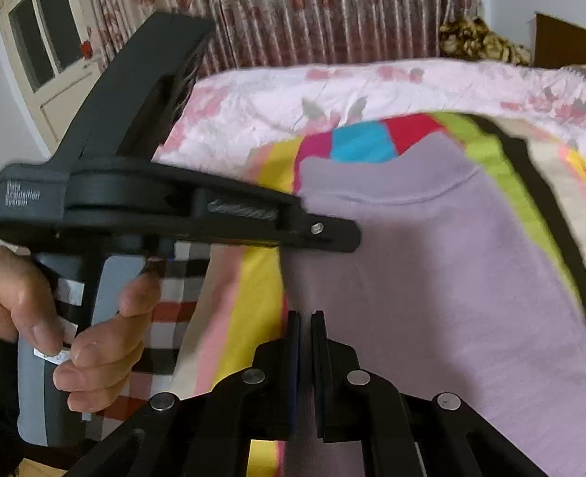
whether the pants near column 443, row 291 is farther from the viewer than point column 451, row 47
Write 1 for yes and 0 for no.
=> 0
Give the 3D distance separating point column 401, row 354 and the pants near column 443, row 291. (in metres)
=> 0.043 metres
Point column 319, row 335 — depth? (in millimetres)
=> 100 millimetres
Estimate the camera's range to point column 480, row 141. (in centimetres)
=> 21.7 centimetres
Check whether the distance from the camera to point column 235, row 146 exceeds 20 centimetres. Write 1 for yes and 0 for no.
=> 1
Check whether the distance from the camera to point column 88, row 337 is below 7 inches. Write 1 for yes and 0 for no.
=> 1
